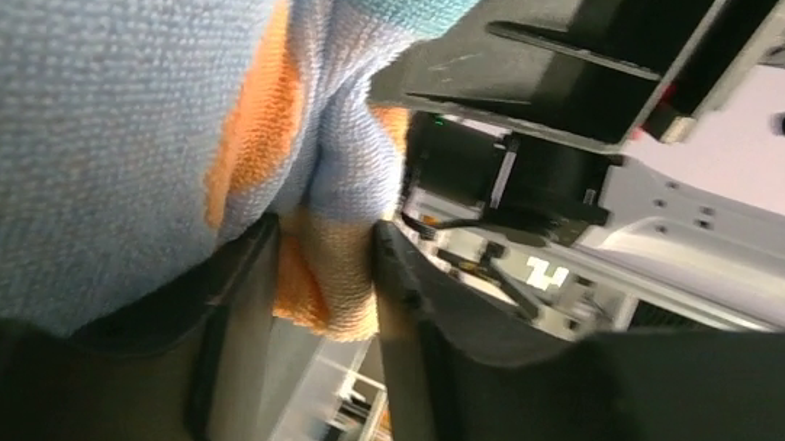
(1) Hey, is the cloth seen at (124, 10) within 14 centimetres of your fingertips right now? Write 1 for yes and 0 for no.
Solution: 1
